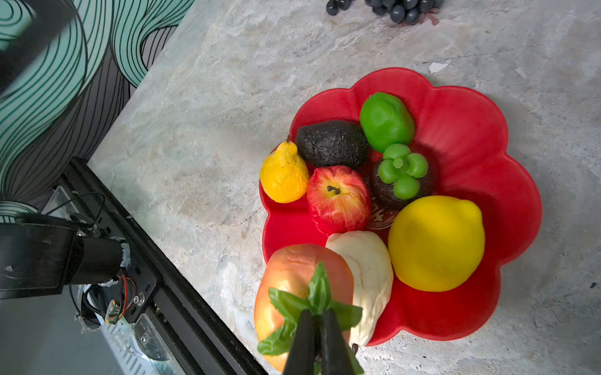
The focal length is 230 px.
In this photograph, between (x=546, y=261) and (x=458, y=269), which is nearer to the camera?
(x=458, y=269)

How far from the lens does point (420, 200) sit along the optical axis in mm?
190

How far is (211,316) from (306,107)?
283mm

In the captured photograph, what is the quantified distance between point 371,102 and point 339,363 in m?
0.22

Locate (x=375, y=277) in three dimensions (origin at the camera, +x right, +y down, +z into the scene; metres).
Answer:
(0.061, 0.067, 0.180)

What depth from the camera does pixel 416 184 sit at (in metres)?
0.20

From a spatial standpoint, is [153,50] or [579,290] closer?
[579,290]

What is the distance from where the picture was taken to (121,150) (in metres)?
0.49

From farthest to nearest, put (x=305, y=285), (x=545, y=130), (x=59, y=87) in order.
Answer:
(x=59, y=87)
(x=545, y=130)
(x=305, y=285)

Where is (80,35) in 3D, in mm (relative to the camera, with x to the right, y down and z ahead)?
(-425, -277, 488)

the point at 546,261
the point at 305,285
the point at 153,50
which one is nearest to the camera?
the point at 305,285

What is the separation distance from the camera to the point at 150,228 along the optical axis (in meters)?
0.40

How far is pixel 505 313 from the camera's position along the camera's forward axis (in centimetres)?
19.2

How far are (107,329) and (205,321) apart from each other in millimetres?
186

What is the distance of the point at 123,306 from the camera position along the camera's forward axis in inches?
13.89

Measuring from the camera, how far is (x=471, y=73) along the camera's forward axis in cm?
26.0

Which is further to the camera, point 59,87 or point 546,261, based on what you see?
point 59,87

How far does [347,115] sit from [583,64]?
0.798 feet

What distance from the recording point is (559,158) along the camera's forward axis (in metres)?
0.20

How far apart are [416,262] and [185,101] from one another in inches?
18.38

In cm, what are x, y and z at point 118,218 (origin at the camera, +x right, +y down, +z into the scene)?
(-32.2, 5.3, 43.8)

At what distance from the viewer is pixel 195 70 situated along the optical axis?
474 millimetres

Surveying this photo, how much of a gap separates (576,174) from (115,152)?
0.70 metres
